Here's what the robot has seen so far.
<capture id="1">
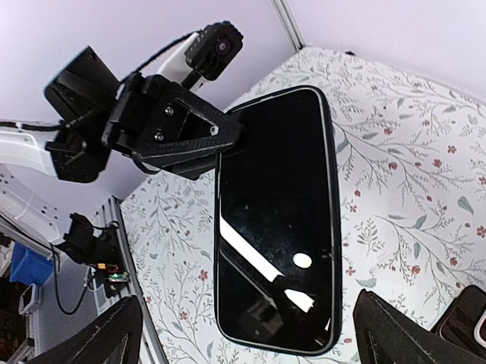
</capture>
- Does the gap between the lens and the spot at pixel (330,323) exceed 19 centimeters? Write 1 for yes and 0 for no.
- 0
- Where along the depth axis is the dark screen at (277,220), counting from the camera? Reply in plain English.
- The distance between the lens and the dark screen at (277,220) is 13.2 centimeters.
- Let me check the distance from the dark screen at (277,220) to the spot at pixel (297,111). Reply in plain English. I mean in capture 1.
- A straight line from the dark screen at (277,220) to the spot at pixel (297,111) would be 6.2 centimeters long.
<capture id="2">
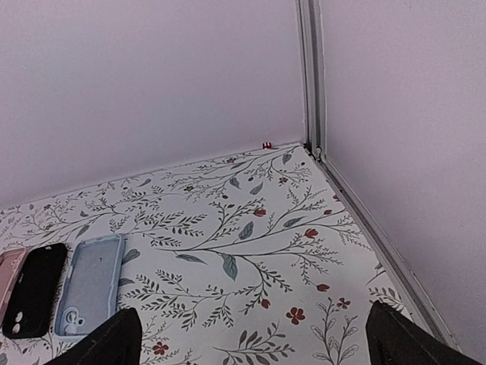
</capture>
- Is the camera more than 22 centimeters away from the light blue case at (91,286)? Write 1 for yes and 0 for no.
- 1
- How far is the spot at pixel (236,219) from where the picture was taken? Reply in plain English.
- The spot at pixel (236,219) has a depth from the camera of 34.4 centimeters.
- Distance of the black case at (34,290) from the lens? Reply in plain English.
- The camera depth at the black case at (34,290) is 26.8 centimeters.
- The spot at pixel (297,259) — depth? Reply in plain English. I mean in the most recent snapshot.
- The spot at pixel (297,259) sits 27.8 centimeters from the camera.
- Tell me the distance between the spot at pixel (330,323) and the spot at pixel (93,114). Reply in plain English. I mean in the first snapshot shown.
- The spot at pixel (330,323) and the spot at pixel (93,114) are 26.3 centimeters apart.
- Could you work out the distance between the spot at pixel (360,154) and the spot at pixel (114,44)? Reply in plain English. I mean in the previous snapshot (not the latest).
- The estimated distance from the spot at pixel (114,44) to the spot at pixel (360,154) is 57.0 centimeters.
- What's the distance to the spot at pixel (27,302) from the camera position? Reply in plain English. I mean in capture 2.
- From the look of it, the spot at pixel (27,302) is 25.2 centimeters from the camera.
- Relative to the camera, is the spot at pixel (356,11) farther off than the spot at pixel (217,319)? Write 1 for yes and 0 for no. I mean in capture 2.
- 1
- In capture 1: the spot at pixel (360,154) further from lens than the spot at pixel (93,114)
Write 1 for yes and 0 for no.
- 1
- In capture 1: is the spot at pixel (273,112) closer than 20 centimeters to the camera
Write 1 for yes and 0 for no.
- 1
